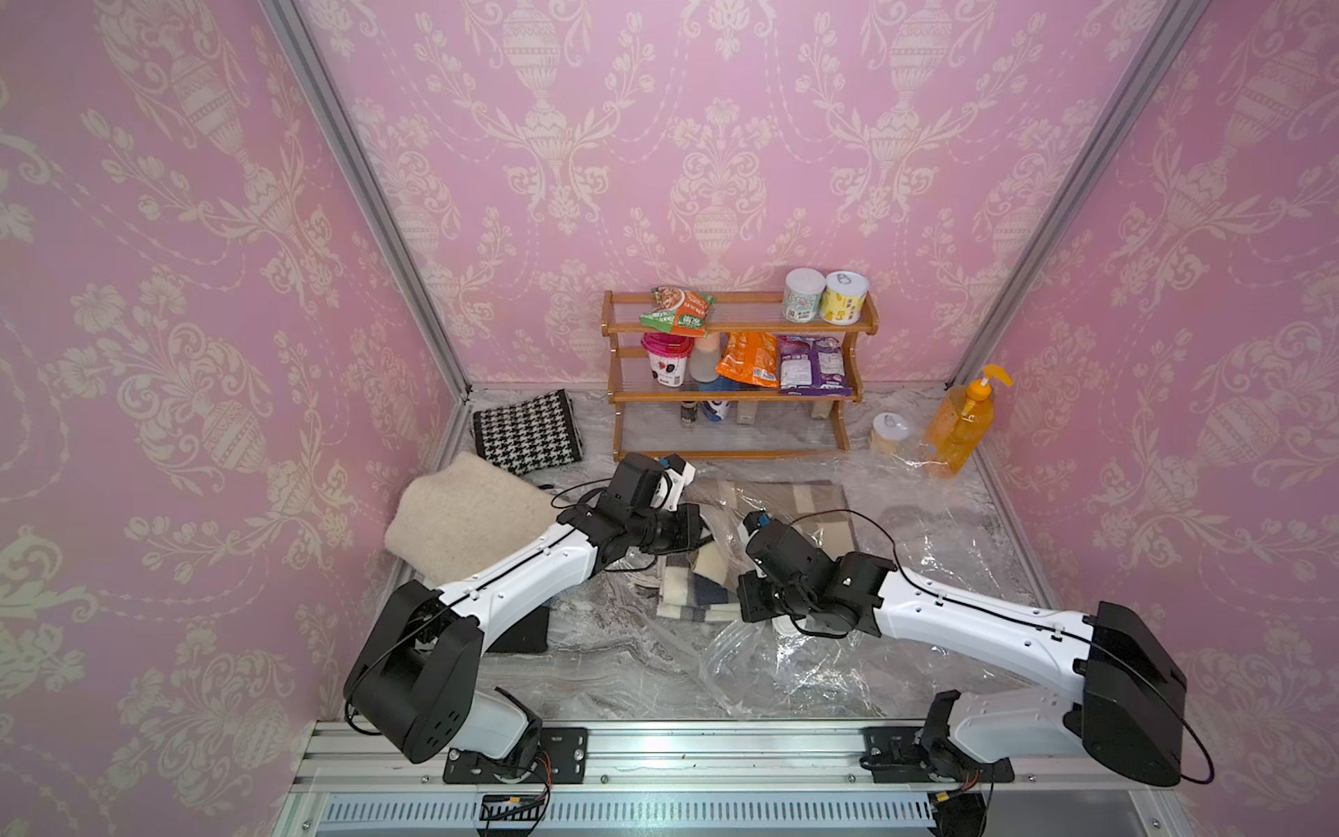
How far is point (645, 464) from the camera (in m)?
0.686
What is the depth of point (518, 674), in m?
0.832
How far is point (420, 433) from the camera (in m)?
1.091
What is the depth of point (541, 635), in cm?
85.7
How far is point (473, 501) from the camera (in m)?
0.961
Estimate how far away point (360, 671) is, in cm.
45.1
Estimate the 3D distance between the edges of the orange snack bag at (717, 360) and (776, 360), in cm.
12.3
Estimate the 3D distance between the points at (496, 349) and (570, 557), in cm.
75.9
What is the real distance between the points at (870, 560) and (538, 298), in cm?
82.3
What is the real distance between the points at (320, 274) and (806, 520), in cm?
88.0
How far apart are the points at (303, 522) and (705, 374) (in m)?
0.695
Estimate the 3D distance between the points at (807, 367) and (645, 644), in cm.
58.8
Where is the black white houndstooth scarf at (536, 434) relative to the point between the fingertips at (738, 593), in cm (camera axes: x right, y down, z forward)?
-39.3, -25.1, 27.4
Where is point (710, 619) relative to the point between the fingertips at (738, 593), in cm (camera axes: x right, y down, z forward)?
-4.1, 6.0, 5.9
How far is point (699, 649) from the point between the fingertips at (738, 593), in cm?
12.2
